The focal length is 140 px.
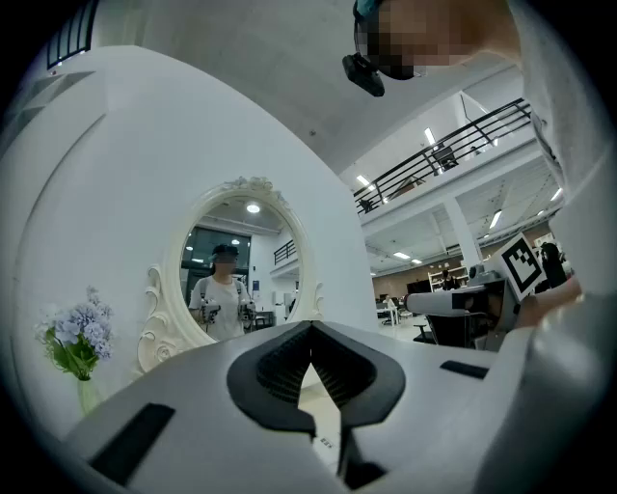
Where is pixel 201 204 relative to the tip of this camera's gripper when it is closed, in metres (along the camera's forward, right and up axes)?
(0.312, -0.372, 0.200)

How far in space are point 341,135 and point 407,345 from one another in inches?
193.63

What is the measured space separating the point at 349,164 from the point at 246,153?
4643mm

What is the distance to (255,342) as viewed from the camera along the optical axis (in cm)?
7.6

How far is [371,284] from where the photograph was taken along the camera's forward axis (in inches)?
41.70

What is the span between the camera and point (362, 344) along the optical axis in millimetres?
70

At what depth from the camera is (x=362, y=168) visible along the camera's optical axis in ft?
13.860

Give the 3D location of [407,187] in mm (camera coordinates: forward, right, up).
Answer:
(3074, 2463, 1481)

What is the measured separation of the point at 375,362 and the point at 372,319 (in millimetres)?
1066

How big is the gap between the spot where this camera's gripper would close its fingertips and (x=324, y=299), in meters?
0.556

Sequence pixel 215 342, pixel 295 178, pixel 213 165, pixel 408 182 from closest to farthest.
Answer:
1. pixel 215 342
2. pixel 213 165
3. pixel 295 178
4. pixel 408 182

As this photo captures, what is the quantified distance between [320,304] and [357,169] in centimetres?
486.3

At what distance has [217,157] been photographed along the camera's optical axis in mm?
502

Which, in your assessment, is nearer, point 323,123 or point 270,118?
point 270,118

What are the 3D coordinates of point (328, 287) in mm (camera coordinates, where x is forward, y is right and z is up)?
(678, 95, -192)

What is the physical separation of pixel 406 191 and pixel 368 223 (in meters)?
1.256

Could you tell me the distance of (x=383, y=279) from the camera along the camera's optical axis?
6.890 m

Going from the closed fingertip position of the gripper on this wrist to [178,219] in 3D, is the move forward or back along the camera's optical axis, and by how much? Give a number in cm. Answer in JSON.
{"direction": "forward", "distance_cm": 25.6}

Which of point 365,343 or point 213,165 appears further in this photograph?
point 213,165

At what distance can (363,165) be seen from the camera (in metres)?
4.141

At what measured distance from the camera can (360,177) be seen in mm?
4518

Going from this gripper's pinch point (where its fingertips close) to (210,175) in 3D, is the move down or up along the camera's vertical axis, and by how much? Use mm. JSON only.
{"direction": "up", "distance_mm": 331}

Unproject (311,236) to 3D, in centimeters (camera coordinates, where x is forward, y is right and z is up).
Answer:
(71.5, 1.7, 5.0)

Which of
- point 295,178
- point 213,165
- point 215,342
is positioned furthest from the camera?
point 295,178

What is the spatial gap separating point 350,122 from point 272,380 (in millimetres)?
4866

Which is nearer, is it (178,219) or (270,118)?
(178,219)

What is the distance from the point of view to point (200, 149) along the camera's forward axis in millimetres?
463
